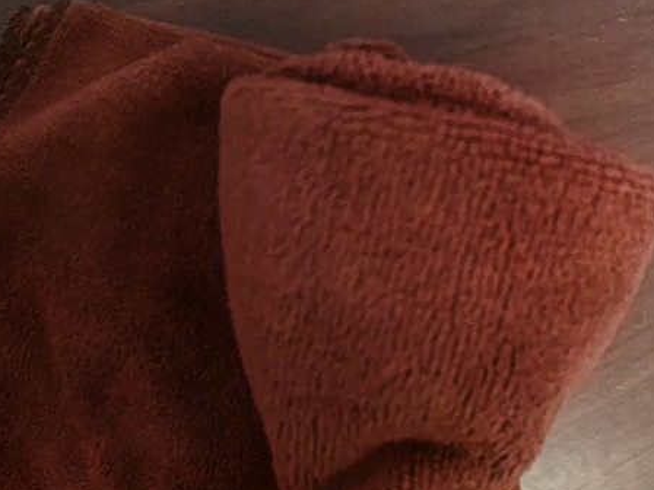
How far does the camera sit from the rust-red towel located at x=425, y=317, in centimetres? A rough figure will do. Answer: Approximately 7 cm.
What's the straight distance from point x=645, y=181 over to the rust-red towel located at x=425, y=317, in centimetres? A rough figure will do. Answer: Estimated: 4 cm.
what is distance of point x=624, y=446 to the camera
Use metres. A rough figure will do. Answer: Looks like 0.12 m.
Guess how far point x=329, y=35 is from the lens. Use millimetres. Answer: Around 122 mm.
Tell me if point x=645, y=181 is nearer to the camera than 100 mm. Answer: yes
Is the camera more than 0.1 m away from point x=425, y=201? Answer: no
